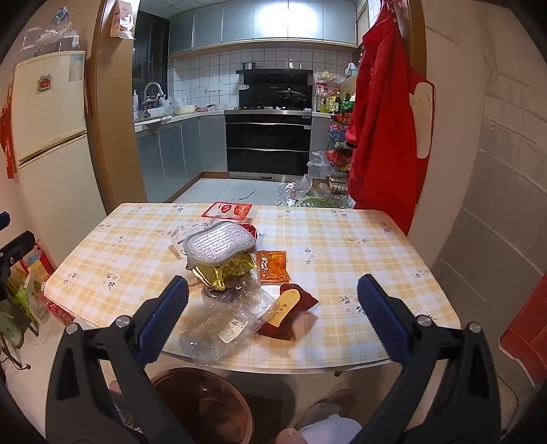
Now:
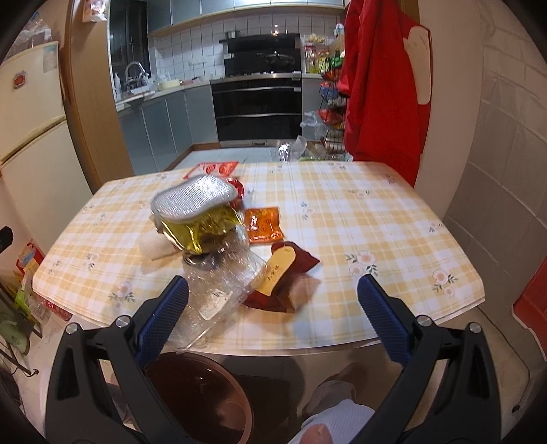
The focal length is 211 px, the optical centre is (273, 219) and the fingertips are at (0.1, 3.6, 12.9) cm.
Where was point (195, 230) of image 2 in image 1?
[219, 270]
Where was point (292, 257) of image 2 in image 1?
[297, 298]
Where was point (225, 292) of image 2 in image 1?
[241, 321]
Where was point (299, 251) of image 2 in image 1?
[303, 293]
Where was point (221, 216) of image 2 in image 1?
[240, 260]
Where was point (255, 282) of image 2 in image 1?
[267, 315]
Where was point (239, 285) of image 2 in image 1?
[253, 317]
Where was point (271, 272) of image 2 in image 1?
[280, 308]
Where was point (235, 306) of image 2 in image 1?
[250, 334]
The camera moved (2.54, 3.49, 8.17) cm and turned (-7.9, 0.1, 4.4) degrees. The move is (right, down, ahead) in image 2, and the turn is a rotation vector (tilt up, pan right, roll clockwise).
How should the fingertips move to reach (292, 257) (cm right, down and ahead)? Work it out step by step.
Same point in image 1: (297, 298)
Lens distortion: small
Without the rotation = (297, 298) rotated by (7.9, -0.1, -4.4) degrees = (300, 264)
Disparity in x = 300 - 292 = 8 px, too small to triangulate
Depth by eye ≈ 30.4 cm
Right of the camera ≈ 2.8 cm
Down from the camera ≈ 5.7 cm
Offset = (right, down, depth) - fingertips = (2.8, 5.7, 30.4) - (0.1, 3.6, 12.9) = (2.7, 2.1, 17.5) cm
Between the fingers? no
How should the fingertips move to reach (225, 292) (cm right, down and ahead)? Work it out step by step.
Same point in image 1: (241, 321)
Lens distortion: small
Without the rotation = (241, 321) rotated by (7.9, -0.1, -4.4) degrees = (249, 289)
Disparity in x = 249 - 225 = 24 px
Pixels from centre = 249 - 273 = -24 px
Depth = (focal length * move right - pixels from centre * move ahead) / disparity = (211 * 2.54 - (-24) * 8.17) / 24 = (535.94 - (-196.08)) / 24 = 732.02 / 24 = 30.5 cm
Right of the camera ≈ -7.5 cm
Down from the camera ≈ 11.3 cm
Offset = (right, down, depth) - fingertips = (-7.5, 11.3, 30.5) - (0.1, 3.6, 12.9) = (-7.6, 7.7, 17.6) cm
Between the fingers? no
